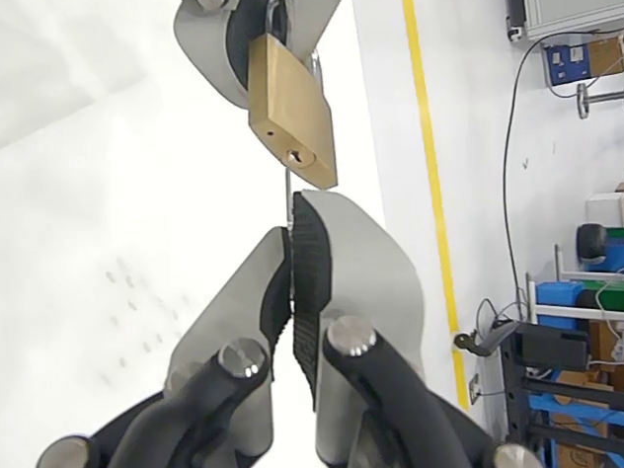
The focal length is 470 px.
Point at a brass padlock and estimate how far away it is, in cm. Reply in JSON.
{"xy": [290, 105], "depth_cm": 14.4}
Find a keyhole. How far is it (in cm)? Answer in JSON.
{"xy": [294, 157], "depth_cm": 15.2}
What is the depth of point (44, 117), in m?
0.259
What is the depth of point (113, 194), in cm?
28.8
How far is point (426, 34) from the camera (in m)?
2.018
